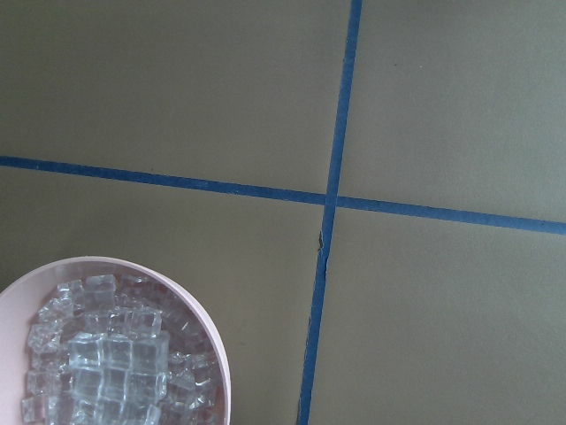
[INFO] the spot at x=184, y=14 observed depth: 403 mm
[INFO] the spot at x=243, y=390 camera distance: 371 mm
[INFO] estimated 3D distance, the spot at x=232, y=146 to the spot at x=243, y=390: 224 mm
[INFO] range to the spot at x=327, y=169: 379 mm
[INFO] d(the spot at x=5, y=56, the spot at x=184, y=14): 191 mm
